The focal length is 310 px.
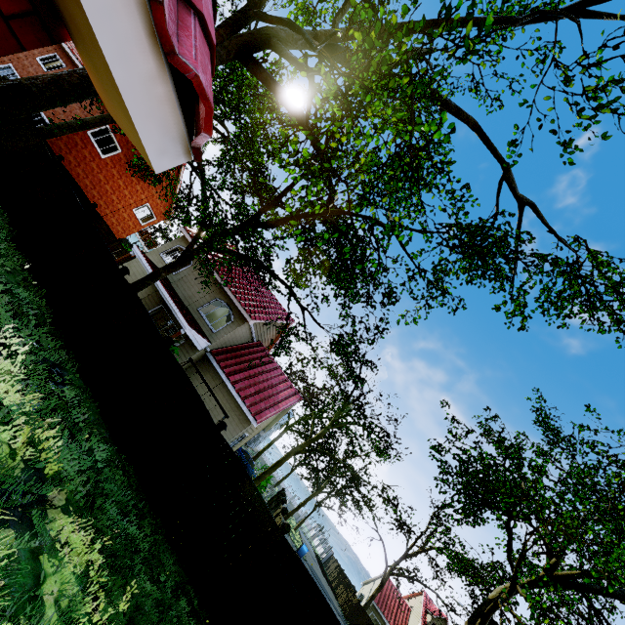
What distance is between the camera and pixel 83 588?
15.0ft

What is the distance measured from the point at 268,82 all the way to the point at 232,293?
1126cm

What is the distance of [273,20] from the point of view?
954 centimetres

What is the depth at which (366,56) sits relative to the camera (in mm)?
9195

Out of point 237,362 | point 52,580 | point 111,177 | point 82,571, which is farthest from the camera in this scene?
point 111,177

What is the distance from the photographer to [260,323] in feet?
68.0

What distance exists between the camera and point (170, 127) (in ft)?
4.70

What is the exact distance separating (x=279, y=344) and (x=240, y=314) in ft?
69.4

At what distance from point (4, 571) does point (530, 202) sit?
1937cm

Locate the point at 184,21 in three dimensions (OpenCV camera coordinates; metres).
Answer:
(-0.56, -1.26, 1.35)

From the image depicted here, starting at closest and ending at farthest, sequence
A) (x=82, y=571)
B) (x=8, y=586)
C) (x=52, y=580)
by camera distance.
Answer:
(x=8, y=586)
(x=52, y=580)
(x=82, y=571)

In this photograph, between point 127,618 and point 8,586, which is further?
point 127,618

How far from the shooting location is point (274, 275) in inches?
499

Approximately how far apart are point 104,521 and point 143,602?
1.48m

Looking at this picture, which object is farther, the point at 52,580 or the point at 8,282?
the point at 8,282

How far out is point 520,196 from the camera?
14.6 metres

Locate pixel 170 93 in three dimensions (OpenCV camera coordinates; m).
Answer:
(-0.60, -0.93, 1.33)

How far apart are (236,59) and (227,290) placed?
38.4ft

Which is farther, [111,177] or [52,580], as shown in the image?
[111,177]

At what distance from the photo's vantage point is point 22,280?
930cm

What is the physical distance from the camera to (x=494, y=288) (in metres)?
10.2

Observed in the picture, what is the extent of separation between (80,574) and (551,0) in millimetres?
22402

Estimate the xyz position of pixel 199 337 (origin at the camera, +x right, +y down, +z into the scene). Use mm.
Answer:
(-6113, 1350, 16938)
